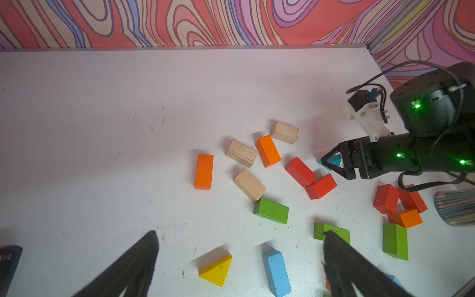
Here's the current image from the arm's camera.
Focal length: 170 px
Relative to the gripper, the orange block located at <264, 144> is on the right.
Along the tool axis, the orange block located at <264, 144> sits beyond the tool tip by 11 in.
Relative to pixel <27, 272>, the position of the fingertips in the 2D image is higher.
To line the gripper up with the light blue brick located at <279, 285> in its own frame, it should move 3 in right and 9 in down.
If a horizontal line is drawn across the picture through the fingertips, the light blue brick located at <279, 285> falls below it.
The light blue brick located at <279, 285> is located 10 in from the end effector's fingertips.
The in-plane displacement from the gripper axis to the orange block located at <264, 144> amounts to 2 in right and 3 in down.
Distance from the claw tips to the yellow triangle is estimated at 9 in.
